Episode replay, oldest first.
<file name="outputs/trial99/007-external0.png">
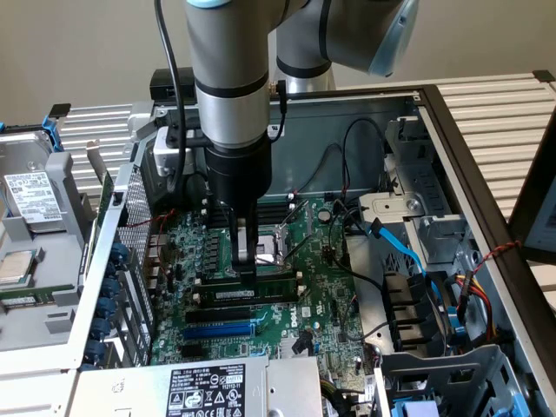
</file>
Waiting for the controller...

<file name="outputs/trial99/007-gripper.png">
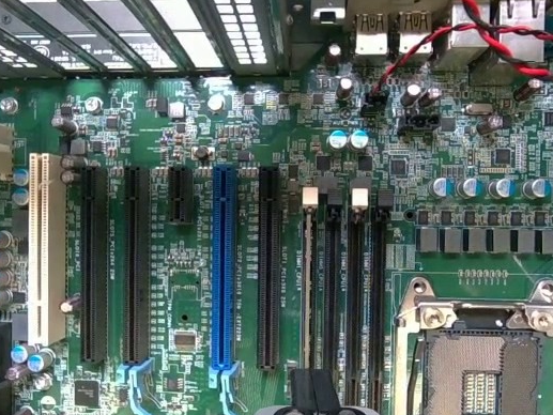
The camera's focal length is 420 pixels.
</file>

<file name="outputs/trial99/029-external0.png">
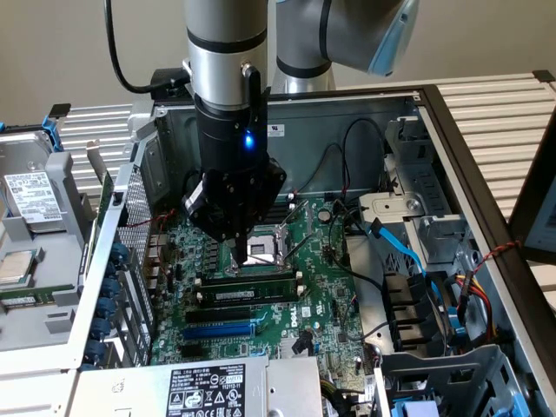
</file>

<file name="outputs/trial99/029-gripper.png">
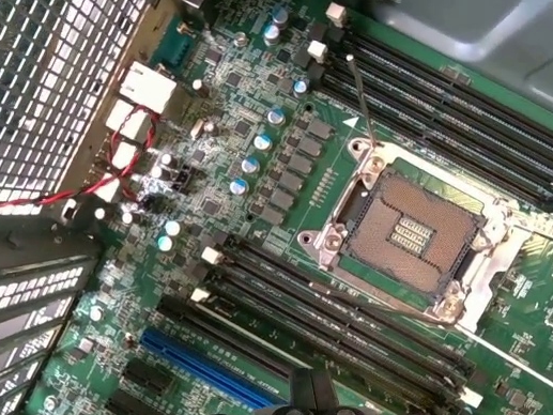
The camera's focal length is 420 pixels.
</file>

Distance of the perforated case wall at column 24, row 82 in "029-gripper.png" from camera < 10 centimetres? no
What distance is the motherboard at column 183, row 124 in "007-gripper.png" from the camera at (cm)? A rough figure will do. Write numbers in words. twenty centimetres
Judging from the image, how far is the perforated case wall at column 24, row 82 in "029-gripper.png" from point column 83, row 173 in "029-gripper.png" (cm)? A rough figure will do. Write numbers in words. seven centimetres
